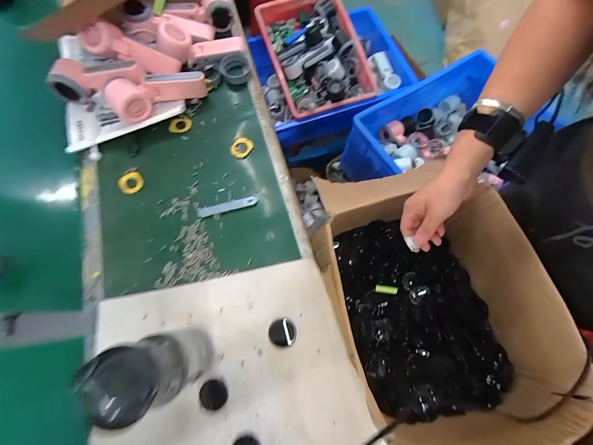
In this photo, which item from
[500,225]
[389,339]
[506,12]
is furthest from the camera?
[506,12]

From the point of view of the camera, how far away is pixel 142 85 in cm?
45.7

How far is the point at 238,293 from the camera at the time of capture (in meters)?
0.385

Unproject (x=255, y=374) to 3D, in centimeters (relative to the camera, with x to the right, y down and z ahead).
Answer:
(-5.5, 20.2, 34.7)

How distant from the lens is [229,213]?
42.8cm

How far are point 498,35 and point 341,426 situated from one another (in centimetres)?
172.7

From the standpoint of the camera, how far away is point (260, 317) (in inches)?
14.73

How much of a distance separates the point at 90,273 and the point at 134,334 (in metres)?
0.128

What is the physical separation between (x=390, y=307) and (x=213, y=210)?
1.435 feet

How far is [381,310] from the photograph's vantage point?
1.922 feet

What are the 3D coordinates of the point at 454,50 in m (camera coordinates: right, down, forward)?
(0.830, -0.908, 1.372)

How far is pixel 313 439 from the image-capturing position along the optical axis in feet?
1.066

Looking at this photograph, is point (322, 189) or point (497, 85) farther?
point (322, 189)

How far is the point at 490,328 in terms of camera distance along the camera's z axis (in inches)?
20.29

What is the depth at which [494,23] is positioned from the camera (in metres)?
1.238

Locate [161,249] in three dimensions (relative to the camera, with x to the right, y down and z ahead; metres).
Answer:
(-0.214, 0.043, 0.412)

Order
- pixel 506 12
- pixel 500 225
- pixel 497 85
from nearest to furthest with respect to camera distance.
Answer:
pixel 497 85 → pixel 500 225 → pixel 506 12

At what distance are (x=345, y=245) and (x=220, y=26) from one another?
0.565 metres

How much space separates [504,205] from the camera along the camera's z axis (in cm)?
45.3

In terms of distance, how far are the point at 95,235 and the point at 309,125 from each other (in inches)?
26.01

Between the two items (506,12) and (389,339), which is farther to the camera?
(506,12)

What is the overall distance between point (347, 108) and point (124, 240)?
73.2 cm

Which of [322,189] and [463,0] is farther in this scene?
[463,0]
